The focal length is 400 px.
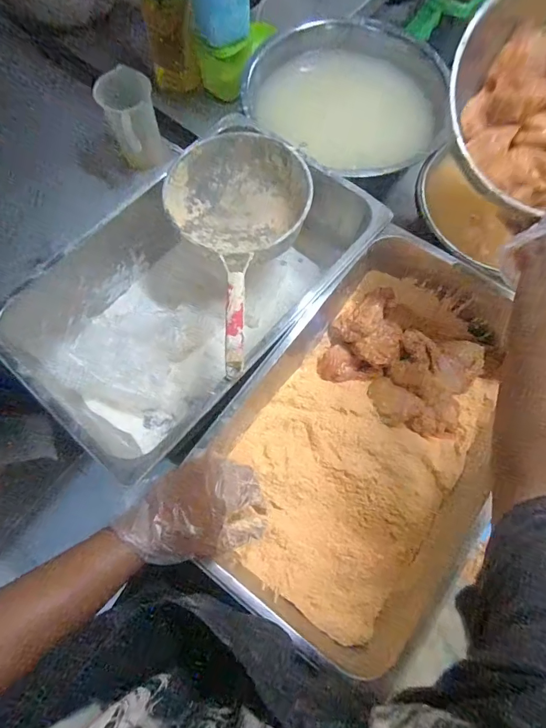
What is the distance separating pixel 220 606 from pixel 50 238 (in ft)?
2.40

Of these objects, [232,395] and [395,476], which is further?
[395,476]

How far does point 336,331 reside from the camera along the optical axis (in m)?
0.67

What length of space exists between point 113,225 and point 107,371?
228 millimetres

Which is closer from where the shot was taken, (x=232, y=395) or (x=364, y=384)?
(x=232, y=395)

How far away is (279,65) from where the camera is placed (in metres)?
0.76

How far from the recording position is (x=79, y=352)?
616 millimetres

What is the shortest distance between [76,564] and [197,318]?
0.41 metres

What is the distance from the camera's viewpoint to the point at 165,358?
663 mm

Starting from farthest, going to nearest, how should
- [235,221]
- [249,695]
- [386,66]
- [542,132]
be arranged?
[386,66] > [235,221] > [542,132] > [249,695]

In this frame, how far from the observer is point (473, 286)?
1.999ft

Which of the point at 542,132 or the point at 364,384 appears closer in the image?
the point at 542,132

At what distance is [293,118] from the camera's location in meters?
0.82

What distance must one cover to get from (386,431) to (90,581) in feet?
1.44

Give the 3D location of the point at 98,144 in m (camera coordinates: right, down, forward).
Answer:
(-0.341, -0.429, 0.791)

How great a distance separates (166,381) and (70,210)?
1.408ft

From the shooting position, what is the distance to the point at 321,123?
0.84 meters

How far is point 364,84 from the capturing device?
31.34 inches

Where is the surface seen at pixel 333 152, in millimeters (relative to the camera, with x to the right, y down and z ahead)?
(131, -457, 872)

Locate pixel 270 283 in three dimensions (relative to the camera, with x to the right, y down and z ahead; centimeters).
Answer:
(-0.4, -14.6, 73.3)

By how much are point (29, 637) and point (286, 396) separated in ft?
1.36

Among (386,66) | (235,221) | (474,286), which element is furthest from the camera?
(386,66)

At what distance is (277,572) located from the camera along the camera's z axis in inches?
20.92
